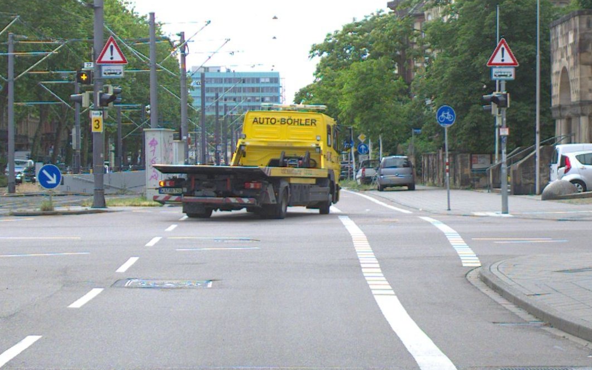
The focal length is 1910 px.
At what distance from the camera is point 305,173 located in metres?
44.7

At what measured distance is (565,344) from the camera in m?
15.7

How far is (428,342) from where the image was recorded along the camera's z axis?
15.8 meters

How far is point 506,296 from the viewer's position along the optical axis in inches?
854

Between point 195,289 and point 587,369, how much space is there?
8.91 metres

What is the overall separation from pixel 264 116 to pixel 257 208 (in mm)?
7487

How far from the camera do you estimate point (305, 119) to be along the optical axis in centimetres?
4876

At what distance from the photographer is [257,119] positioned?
1931 inches

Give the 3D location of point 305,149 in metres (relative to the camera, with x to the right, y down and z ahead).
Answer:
(0.23, -0.89, 48.80)

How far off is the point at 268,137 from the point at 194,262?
2238 centimetres

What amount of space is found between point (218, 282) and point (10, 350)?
328 inches

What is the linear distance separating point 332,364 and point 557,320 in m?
5.33

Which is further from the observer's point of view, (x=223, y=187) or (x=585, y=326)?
(x=223, y=187)

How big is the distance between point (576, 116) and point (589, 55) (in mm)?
5236

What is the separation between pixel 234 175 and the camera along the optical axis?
137ft

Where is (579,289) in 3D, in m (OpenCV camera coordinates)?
(3.08, 1.13, 20.78)

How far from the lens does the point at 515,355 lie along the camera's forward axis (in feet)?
48.0

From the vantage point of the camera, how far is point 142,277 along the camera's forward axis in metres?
23.4

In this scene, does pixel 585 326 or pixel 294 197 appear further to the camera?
pixel 294 197

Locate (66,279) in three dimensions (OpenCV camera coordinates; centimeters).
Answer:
(-275, 112, 2291)
